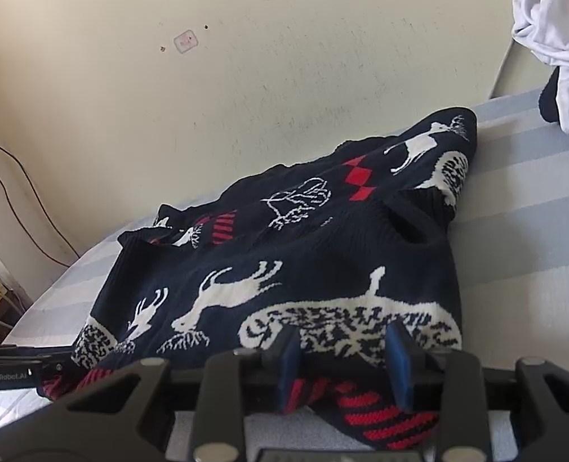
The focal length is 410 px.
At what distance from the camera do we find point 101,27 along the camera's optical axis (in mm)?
523

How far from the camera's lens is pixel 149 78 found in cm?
54.7

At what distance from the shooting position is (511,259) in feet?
0.599

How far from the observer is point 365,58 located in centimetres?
44.8

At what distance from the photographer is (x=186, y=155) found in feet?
1.967

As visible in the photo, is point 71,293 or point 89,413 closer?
point 89,413

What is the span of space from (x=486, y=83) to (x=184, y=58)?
0.382 meters

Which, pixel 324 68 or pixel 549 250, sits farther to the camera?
pixel 324 68

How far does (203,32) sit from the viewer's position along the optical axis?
1.600 feet

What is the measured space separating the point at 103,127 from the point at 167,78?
0.520ft

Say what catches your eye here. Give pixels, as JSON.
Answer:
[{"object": "reindeer sweater", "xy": [294, 262]}]

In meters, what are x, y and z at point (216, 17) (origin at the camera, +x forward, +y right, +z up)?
(0.471, -0.091, 0.266)

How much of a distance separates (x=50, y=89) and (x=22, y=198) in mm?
298

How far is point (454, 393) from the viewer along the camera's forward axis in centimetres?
7.2

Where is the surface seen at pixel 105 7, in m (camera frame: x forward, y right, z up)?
(0.502, -0.266, 0.320)

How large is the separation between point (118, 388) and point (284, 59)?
0.468 m

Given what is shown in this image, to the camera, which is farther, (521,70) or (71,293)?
(71,293)

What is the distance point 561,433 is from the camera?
5.1 cm
